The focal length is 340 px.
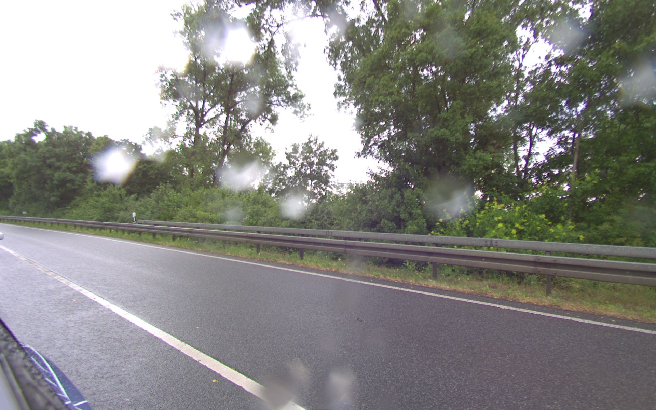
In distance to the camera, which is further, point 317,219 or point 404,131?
point 317,219

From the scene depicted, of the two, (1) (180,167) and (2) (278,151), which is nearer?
(1) (180,167)

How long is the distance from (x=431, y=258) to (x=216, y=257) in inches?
252

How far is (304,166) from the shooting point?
154 ft

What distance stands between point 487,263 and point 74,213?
112 feet

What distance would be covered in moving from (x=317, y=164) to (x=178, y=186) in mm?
18162

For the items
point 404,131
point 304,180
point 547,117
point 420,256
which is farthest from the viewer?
point 304,180

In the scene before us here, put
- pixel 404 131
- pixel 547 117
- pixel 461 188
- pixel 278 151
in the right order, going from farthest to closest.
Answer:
pixel 278 151 > pixel 461 188 > pixel 404 131 > pixel 547 117

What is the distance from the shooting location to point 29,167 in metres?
33.3

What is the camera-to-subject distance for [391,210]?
957 cm

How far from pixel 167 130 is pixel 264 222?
25330 mm

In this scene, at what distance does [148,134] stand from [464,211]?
32197 mm

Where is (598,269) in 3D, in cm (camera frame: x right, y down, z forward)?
(414, 96, 511)

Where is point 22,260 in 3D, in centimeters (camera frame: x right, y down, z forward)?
(-898, 165, 1018)

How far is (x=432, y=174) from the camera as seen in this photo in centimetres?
1027

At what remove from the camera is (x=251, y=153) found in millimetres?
40737

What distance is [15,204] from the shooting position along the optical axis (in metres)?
46.7

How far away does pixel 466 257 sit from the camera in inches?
253

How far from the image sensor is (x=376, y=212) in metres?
10.3

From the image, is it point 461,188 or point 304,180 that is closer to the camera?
point 461,188

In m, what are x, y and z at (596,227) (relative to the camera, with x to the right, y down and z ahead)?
(6.28, 0.53, 7.83)

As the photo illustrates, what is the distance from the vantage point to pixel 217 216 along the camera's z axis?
15308 mm

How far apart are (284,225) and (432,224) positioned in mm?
5353
